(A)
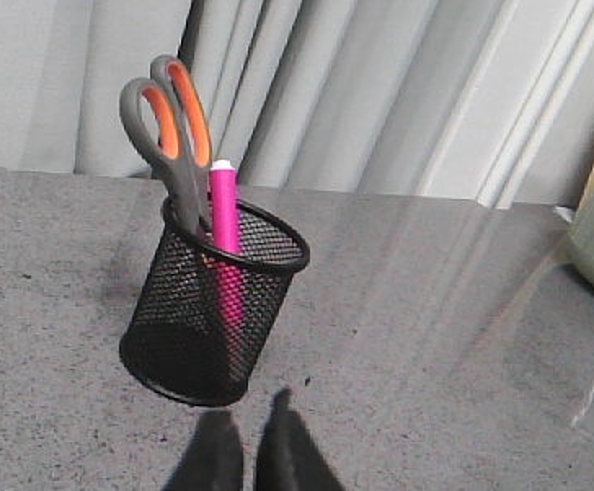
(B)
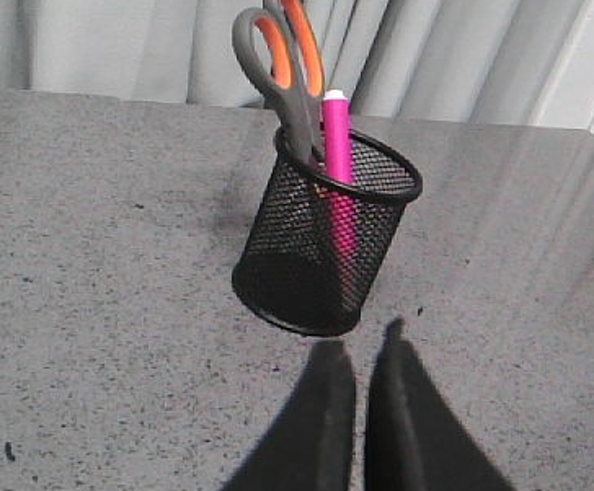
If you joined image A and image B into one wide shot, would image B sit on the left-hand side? yes
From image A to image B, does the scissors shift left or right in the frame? right
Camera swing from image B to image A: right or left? right
